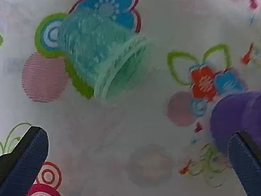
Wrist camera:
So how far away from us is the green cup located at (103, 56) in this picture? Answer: Depth: 19.5 centimeters.
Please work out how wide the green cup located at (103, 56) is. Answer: 6.1 centimeters
